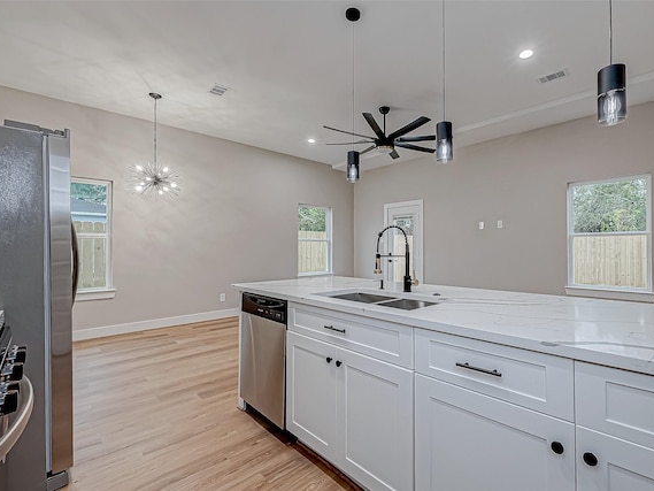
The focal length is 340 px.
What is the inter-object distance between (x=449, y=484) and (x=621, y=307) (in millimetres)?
1086

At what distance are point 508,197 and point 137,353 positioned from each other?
530 centimetres

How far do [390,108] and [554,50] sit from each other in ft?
5.81

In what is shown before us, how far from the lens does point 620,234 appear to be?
4.06 meters

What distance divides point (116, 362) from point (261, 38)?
336 cm

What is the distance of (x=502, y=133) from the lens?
4954mm

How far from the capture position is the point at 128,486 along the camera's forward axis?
1717mm

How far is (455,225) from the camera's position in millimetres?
5661

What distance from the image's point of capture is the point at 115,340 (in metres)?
4.22

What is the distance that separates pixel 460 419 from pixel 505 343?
35 centimetres

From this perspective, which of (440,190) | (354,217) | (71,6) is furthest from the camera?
(354,217)

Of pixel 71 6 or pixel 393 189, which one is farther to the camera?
pixel 393 189

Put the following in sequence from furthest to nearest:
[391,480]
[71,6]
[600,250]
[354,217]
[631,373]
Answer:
[354,217] → [600,250] → [71,6] → [391,480] → [631,373]

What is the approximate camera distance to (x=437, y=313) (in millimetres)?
1430

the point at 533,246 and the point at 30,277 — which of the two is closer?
the point at 30,277

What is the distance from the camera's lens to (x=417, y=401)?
4.38ft

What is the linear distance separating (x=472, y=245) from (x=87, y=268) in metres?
5.52

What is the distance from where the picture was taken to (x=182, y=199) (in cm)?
506

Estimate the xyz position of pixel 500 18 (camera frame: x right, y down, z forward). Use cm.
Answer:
(135, -175, 258)

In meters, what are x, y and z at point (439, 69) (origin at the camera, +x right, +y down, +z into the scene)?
(1.12, -1.75, 3.33)

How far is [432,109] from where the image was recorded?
4.25 meters

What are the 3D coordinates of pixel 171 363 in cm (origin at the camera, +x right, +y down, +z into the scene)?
(-155, 118, 342)

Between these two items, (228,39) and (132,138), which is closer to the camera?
(228,39)
